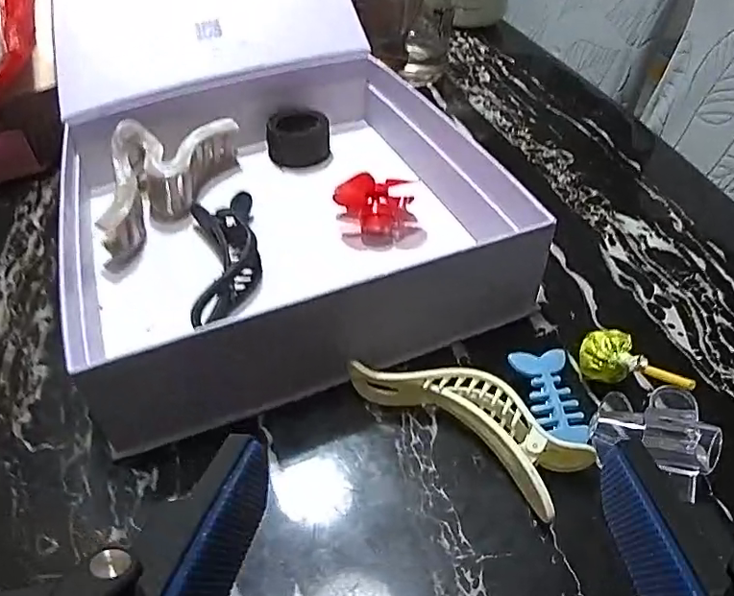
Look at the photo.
The point at (723, 408) is at a depth of 250 mm.
From the camera's viewpoint, the farther of the point at (36, 345) and the point at (302, 556) is the point at (36, 345).
Between the point at (419, 567) and the point at (498, 316), the nearer to the camera turns out to be the point at (419, 567).
The point at (723, 408) and the point at (302, 556) are 210 mm apart.
Seen from the camera, the point at (570, 244) lies at a depth of 339 mm.
The z-distance from the camera to the point at (22, 552) is 203 mm.
From the point at (419, 567) to the point at (498, 316) it is 131 mm.
